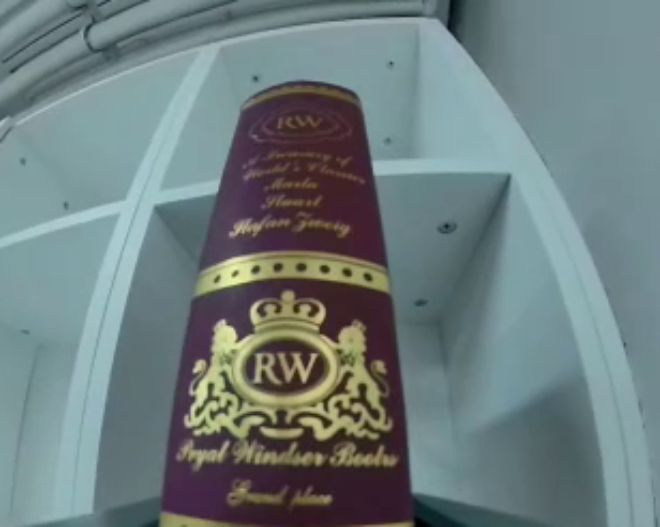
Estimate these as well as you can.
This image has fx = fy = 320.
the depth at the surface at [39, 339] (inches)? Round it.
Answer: About 17 in from the camera.
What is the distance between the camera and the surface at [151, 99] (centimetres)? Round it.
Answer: Roughly 45 cm.
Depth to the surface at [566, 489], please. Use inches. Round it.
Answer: I'd say 5 in.
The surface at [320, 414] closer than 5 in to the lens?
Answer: Yes
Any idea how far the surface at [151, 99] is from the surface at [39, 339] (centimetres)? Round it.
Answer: About 43 cm.
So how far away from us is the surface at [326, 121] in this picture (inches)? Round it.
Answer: Looks like 5 in.
